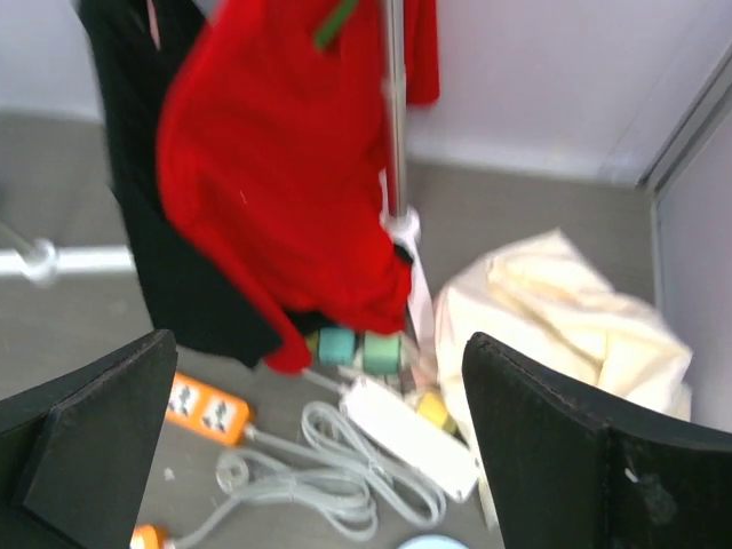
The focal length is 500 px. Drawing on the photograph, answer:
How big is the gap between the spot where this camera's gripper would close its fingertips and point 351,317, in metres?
0.363

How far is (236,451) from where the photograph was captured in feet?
1.817

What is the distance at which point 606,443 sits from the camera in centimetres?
7.5

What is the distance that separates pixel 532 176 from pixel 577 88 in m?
0.152

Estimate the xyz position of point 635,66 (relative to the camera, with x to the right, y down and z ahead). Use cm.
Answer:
(30.7, -23.7, 59.1)

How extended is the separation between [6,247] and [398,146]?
61.2cm

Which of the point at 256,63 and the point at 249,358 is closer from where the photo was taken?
the point at 256,63

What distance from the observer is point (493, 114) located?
0.688 metres

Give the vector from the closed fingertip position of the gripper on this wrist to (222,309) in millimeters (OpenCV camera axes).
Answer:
(-91, 6, 211)

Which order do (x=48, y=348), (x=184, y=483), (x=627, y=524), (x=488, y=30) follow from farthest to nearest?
(x=48, y=348) → (x=488, y=30) → (x=184, y=483) → (x=627, y=524)

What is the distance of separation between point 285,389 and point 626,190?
1.820 feet

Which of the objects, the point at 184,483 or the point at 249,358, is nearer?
the point at 249,358

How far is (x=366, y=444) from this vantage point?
53.2 cm

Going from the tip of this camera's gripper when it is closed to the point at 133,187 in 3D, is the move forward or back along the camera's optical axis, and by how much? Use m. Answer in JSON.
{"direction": "forward", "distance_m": 0.115}

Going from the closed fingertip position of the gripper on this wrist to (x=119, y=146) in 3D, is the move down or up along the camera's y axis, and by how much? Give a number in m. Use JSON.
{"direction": "up", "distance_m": 0.091}

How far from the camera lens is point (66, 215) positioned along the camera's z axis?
73.3 centimetres

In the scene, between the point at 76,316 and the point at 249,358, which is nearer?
the point at 249,358

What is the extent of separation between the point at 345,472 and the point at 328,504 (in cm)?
3.7

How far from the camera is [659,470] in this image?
0.064 meters

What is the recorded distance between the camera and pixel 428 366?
0.565 metres

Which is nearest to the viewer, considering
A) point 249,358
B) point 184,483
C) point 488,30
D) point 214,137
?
point 214,137

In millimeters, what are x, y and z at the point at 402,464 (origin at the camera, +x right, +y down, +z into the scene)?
(38, 203, 530)

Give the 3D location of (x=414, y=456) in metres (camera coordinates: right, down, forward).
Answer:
(0.050, 0.191, 0.520)

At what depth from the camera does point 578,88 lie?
62.9 centimetres

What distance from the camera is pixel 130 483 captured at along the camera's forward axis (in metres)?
0.112

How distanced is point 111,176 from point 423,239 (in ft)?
1.608

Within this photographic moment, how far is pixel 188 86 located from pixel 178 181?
5.0 centimetres
